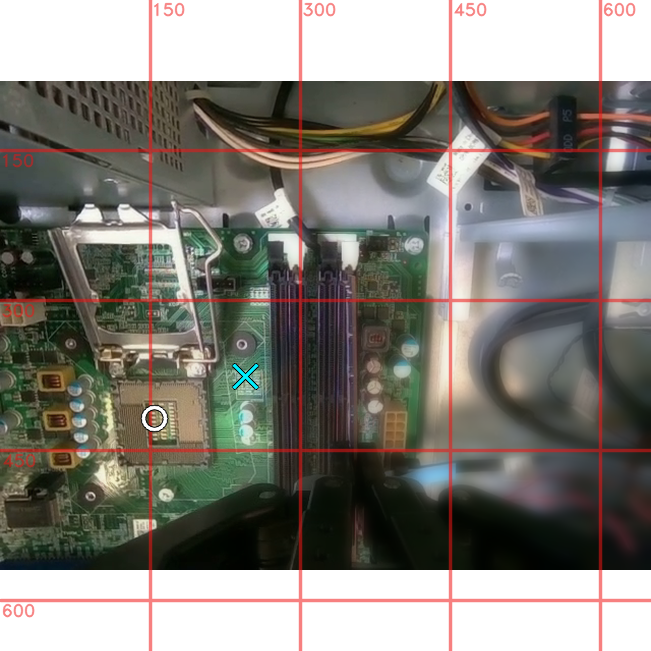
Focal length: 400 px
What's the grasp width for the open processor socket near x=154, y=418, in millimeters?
40 millimeters
